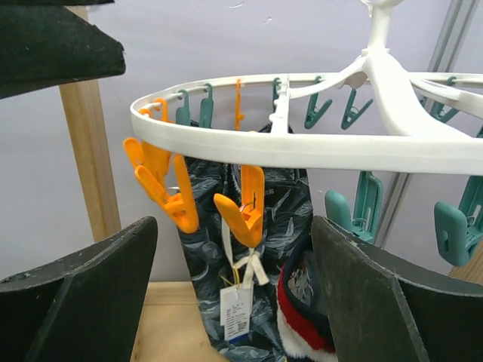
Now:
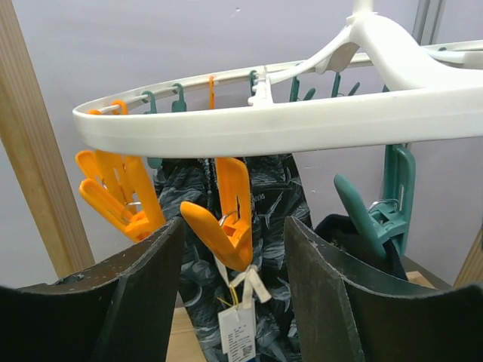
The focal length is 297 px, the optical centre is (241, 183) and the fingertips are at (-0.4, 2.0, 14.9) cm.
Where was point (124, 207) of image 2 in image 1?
[164, 189]
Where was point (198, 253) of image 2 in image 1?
[208, 235]
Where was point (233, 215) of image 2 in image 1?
[250, 205]
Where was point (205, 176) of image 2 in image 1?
[223, 168]
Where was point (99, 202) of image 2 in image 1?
[148, 184]
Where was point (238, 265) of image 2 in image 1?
[250, 243]
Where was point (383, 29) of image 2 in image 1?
[389, 70]
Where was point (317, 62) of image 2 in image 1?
[331, 85]
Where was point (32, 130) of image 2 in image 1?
[90, 118]
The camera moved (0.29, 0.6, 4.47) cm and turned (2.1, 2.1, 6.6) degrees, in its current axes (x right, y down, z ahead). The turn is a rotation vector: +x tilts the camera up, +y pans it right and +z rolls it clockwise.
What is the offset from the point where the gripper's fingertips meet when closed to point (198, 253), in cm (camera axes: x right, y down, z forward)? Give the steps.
In image 1: (208, 235)
Lens distortion: small
Without the rotation = (208, 235) rotated by (-2.1, -2.1, -6.6) degrees = (204, 251)
Parallax in x = 204 - 198 = 6 px, too small to triangulate
Estimated depth: about 40.2 cm
Right of the camera = (x - centre x) * depth / focal length = (198 - 241) * 40.2 / 297 = -5.8 cm
Down from the camera = (y - centre y) * depth / focal length = (253 - 183) * 40.2 / 297 = 9.5 cm
Offset = (right, down, depth) - fingertips = (-5.8, 9.5, 40.2) - (-0.4, 2.0, 14.9) = (-5.4, 7.5, 25.3) cm
Between the fingers? no
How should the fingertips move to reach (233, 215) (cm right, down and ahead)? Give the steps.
In image 1: (250, 205)
Lens distortion: small
Without the rotation = (250, 205) rotated by (-2.1, -2.1, -6.6) degrees = (242, 215)
Parallax in x = 242 - 233 = 9 px, too small to triangulate
Estimated depth: about 12.5 cm
Right of the camera = (x - centre x) * depth / focal length = (233 - 241) * 12.5 / 297 = -0.3 cm
Down from the camera = (y - centre y) * depth / focal length = (215 - 183) * 12.5 / 297 = 1.3 cm
Offset = (right, down, depth) - fingertips = (-0.3, 1.3, 12.5) - (-0.4, 2.0, 14.9) = (0.1, -0.7, -2.4) cm
Between the fingers? no
